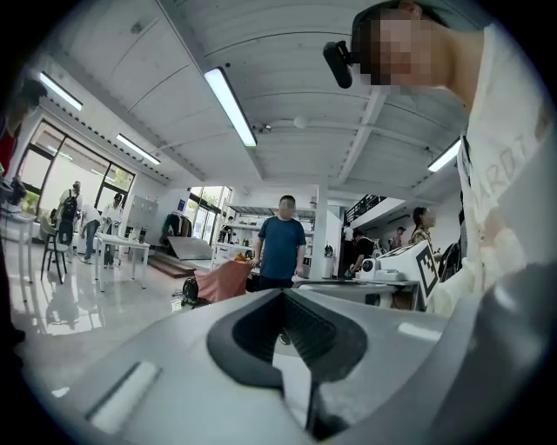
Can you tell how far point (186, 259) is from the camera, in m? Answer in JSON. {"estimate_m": 3.34}
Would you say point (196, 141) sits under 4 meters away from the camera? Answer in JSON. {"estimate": true}
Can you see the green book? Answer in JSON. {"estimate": false}
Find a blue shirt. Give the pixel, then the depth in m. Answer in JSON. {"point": [283, 243], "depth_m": 1.56}
